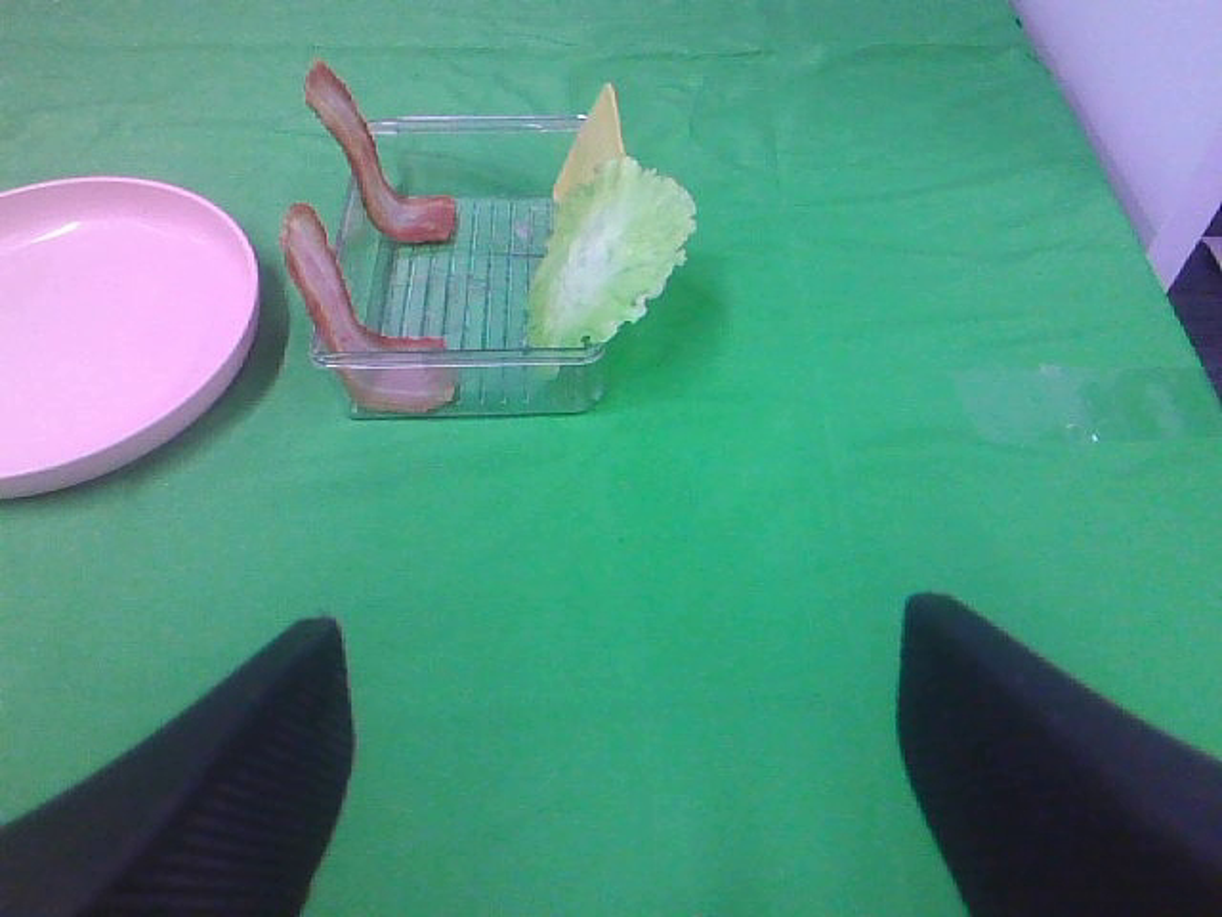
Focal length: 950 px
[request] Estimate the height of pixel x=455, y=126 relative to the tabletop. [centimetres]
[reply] 3.1 centimeters
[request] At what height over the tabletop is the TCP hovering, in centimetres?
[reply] 23.6 centimeters
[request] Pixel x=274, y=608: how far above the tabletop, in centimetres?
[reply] 0.0 centimeters
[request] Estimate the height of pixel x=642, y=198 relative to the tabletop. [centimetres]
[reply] 6.7 centimeters
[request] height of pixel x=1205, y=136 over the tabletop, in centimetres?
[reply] 5.1 centimeters
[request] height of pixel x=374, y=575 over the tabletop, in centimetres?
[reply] 0.0 centimeters
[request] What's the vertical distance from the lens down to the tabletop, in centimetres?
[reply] 34.9 centimeters
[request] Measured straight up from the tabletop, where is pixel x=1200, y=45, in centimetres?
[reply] 8.1 centimeters
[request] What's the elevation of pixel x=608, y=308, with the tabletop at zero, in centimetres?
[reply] 5.6 centimeters
